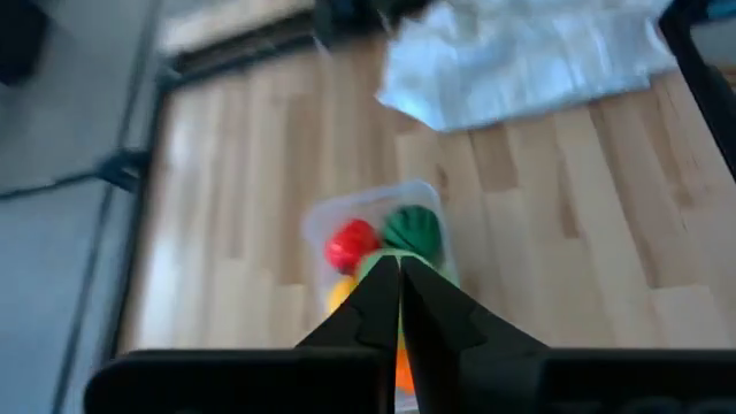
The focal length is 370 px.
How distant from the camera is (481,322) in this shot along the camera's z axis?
67mm

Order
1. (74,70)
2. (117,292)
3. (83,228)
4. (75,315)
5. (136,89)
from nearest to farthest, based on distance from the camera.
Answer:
1. (117,292)
2. (75,315)
3. (83,228)
4. (136,89)
5. (74,70)

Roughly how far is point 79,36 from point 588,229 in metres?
3.720

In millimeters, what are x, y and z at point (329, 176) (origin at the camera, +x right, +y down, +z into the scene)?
(-55, -45, 494)

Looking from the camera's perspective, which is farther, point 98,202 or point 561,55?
point 98,202

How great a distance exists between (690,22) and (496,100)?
0.722 ft

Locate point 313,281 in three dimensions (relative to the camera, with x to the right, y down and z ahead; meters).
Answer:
(-0.069, 0.085, 0.449)

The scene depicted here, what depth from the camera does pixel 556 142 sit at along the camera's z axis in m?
0.410

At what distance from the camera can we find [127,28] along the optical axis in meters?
2.636

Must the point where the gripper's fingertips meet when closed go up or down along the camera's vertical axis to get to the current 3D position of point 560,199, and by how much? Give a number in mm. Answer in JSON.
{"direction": "up", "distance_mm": 31}

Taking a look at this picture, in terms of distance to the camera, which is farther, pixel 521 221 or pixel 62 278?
pixel 62 278

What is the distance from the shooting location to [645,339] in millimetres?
323

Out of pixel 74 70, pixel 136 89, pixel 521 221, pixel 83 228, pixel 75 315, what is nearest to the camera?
pixel 521 221

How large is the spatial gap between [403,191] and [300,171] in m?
0.152

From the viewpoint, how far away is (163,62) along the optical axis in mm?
691

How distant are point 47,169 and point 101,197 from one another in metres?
0.632

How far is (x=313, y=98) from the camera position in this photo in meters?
0.554

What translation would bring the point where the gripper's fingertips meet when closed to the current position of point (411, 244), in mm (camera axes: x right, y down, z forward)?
(29, 14, 255)

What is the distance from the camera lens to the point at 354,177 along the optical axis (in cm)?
48.1

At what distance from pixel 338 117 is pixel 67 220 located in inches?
90.22

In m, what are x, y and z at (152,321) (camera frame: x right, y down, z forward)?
(-0.299, 0.152, 0.506)

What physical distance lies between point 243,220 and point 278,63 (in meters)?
0.271

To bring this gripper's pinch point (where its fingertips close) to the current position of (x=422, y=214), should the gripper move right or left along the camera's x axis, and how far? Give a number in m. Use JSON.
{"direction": "right", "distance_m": 0.042}

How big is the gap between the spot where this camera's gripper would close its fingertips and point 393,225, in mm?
267

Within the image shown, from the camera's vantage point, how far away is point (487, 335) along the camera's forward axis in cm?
6.3

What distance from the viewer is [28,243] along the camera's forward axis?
2126 mm
